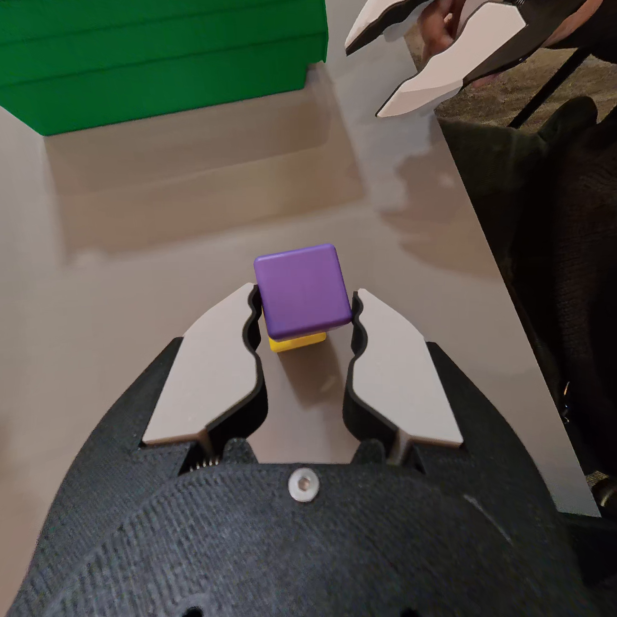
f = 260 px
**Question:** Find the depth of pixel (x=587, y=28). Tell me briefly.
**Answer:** I'd estimate 0.219 metres.

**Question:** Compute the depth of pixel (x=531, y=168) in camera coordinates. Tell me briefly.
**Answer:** Around 0.317 metres.

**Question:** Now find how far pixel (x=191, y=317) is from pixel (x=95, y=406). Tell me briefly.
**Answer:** About 0.104 metres.

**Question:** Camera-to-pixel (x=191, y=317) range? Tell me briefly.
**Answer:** Looks like 0.229 metres.

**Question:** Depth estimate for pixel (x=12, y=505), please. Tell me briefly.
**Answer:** About 0.199 metres.

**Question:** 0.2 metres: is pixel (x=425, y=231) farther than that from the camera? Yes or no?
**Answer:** yes

